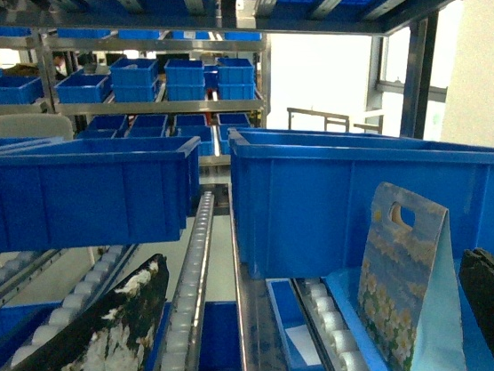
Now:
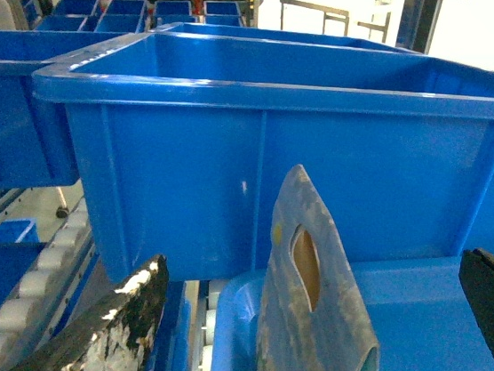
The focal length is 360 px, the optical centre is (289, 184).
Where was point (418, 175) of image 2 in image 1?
[440, 200]
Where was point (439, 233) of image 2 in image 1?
[459, 241]
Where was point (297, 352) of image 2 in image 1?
[406, 256]
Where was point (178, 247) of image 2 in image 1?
[298, 251]
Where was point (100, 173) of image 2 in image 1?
[262, 201]
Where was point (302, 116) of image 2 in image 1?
[373, 164]
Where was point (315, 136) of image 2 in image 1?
[380, 176]
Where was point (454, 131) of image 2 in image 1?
[457, 171]
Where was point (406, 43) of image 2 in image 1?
[408, 133]
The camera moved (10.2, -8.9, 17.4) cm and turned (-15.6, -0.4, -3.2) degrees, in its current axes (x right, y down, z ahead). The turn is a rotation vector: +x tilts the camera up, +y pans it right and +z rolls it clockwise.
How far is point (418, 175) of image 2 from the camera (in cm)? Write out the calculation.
Match in image 1: (440, 200)
Lens distortion: small
Corrected for the turn = (440, 200) rotated by (15.6, 0.4, 3.2) degrees = (448, 109)
Shift in y = 109 − 175 = -66 px
Pixels from centre = 109 − 184 = -75 px
Depth = (focal length × move down − pixels from centre × move ahead) / shift = (360 × (-8.9) − (-75) × 17.4) / (-66) = (-3204 − (-1305)) / (-66) = -1899 / (-66) = 28.8 cm
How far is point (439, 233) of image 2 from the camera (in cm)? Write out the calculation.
Match in image 1: (459, 241)
Lens distortion: small
Corrected for the turn = (459, 241) rotated by (15.6, 0.4, 3.2) degrees = (460, 152)
Shift in y = 152 − 233 = -81 px
Pixels from centre = 152 − 184 = -32 px
Depth = (focal length × move down − pixels from centre × move ahead) / shift = (360 × (-8.9) − (-32) × 17.4) / (-81) = (-3204 − (-556.8)) / (-81) = -2647.2 / (-81) = 32.7 cm
